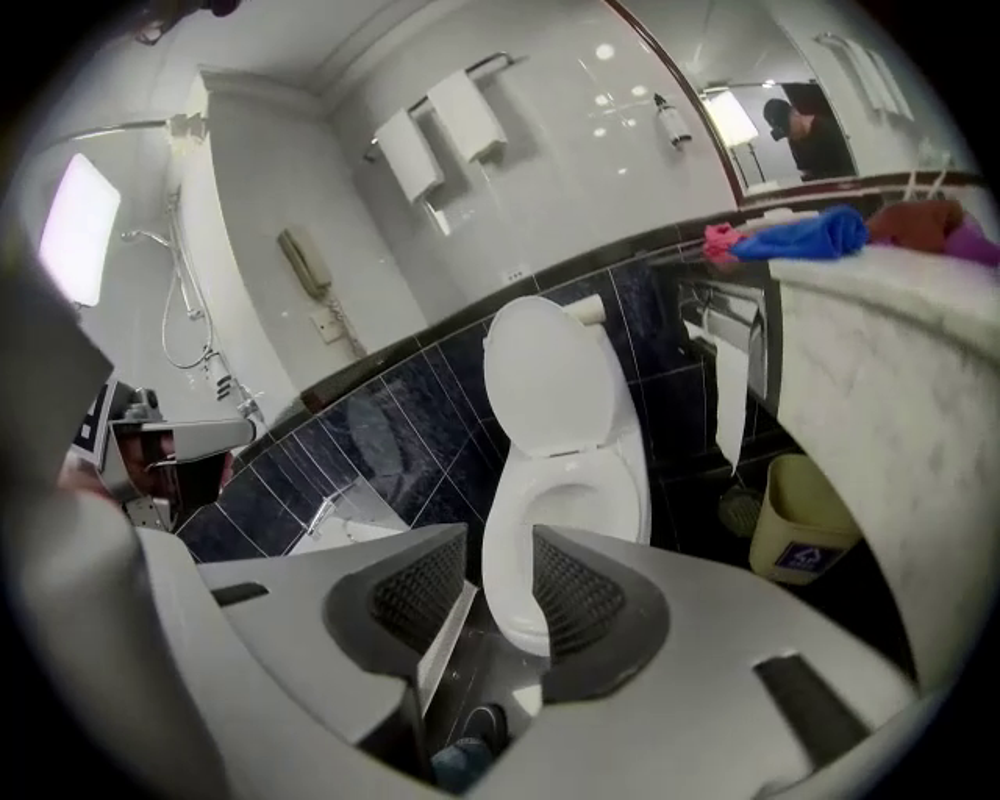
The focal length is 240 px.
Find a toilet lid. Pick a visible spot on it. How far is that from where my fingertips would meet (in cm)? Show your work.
Where the fingertips would meet: pixel (487, 518), depth ≈ 10.7 cm
Toilet lid: pixel (550, 382), depth ≈ 62.4 cm
Ahead = object depth − fingertip depth = 62.4 − 10.7 = 51.7 cm
Right of the fingertips ≈ 13.8 cm
Down from the fingertips ≈ -12.1 cm
Total distance = √(ahead² + right² + down²) = √(51.7² + 13.8² + (-12.1)²) = 54.9 cm
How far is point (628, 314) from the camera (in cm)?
67.5
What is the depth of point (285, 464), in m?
0.79
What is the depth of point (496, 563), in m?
0.48
